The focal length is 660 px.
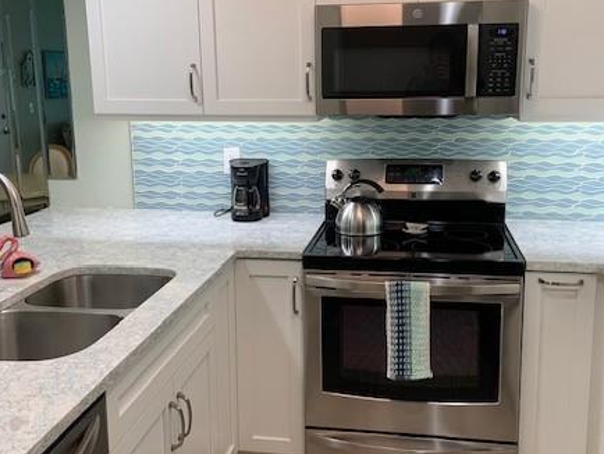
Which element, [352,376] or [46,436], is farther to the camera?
[352,376]

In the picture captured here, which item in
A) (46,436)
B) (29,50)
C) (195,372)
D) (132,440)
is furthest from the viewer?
(29,50)

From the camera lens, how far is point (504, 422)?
2297 millimetres

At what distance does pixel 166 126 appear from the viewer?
294 centimetres

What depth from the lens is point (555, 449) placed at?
2.34m

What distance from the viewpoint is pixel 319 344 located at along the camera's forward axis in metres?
2.36

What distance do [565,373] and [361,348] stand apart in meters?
0.72

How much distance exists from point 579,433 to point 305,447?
99 centimetres

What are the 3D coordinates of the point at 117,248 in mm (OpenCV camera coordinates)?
(-672, 78, 2427)

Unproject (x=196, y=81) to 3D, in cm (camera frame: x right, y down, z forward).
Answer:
(-41, -57, 256)

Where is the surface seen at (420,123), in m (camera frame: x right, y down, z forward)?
(0.50, -0.44, 2.73)

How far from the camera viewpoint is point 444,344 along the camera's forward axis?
7.48 feet

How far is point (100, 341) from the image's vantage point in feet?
5.15

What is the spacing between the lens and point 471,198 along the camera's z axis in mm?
2574

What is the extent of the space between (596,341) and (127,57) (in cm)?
204

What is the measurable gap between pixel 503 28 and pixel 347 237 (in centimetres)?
92

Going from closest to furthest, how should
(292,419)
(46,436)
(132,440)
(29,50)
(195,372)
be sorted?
1. (46,436)
2. (132,440)
3. (195,372)
4. (292,419)
5. (29,50)

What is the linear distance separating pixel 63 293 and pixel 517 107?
168cm

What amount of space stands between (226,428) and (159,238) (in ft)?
2.46

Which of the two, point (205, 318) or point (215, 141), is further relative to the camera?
point (215, 141)

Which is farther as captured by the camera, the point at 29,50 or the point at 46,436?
the point at 29,50

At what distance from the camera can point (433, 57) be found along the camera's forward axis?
7.48 ft

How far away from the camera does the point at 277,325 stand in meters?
2.43
